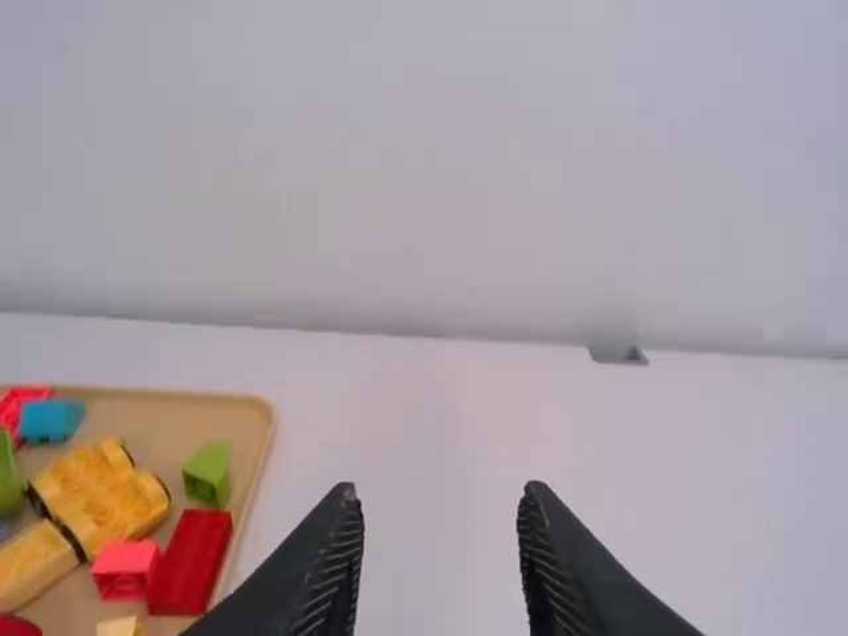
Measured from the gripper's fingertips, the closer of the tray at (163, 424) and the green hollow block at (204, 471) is the green hollow block.
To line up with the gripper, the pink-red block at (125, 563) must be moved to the right in this image.
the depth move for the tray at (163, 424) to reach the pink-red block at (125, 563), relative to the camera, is closer
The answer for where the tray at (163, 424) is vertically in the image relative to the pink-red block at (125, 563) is up.
